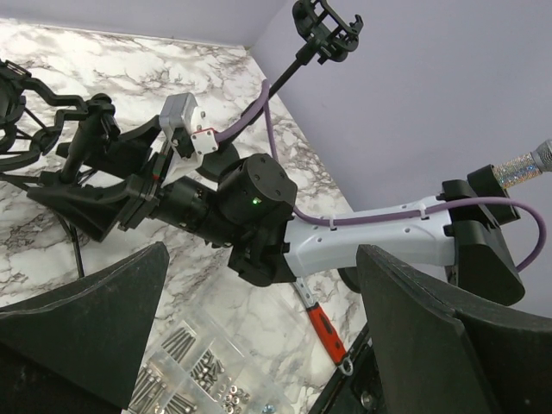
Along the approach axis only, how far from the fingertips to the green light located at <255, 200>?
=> 13.3 centimetres
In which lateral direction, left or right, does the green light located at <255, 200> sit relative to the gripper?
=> Left
